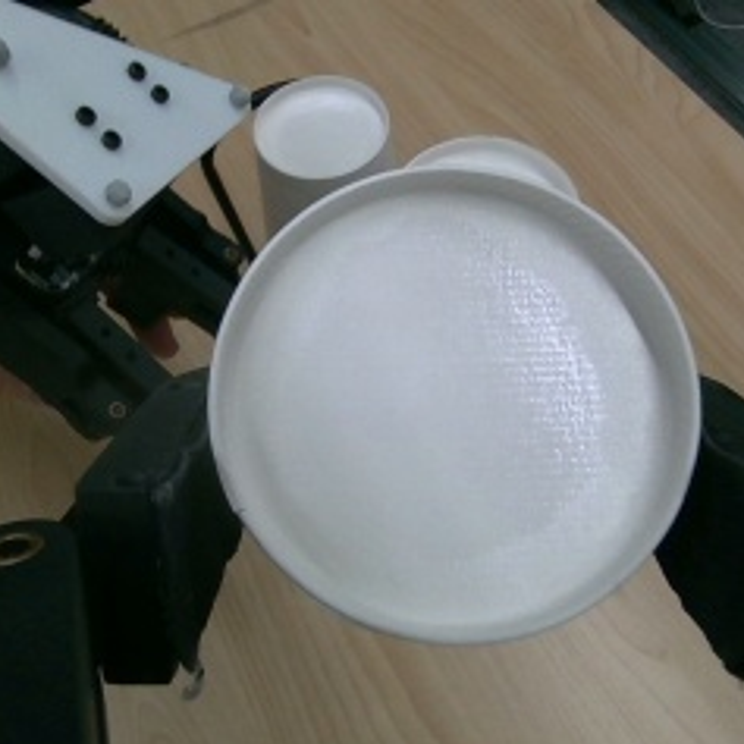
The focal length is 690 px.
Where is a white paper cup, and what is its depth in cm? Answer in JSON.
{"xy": [321, 117], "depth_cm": 27.5}
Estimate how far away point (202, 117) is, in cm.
17.3
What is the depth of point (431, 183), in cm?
8.2
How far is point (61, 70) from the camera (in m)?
0.150
